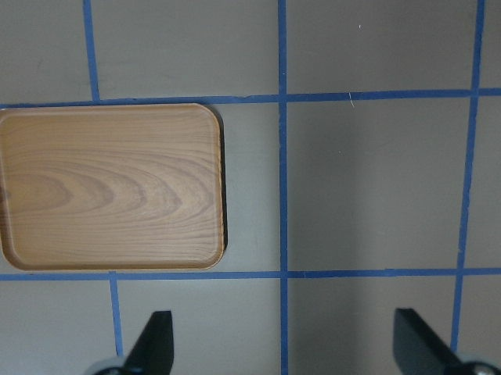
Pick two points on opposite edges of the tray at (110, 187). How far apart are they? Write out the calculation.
True size: about 22.5 cm
Edges: (111, 106), (113, 269)
Apparent size = sqrt((113 - 111)^2 + (269 - 106)^2) = 163 px
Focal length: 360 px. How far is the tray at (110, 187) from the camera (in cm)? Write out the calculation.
Depth = focal length * true size / apparent size = 360 * 22.5 / 163 = 49.7 cm
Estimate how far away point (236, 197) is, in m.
0.490
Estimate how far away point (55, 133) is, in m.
0.480
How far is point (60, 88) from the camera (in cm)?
47.1
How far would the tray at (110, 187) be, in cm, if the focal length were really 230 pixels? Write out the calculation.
Depth = focal length * true size / apparent size = 230 * 22.5 / 163 = 31.7 cm
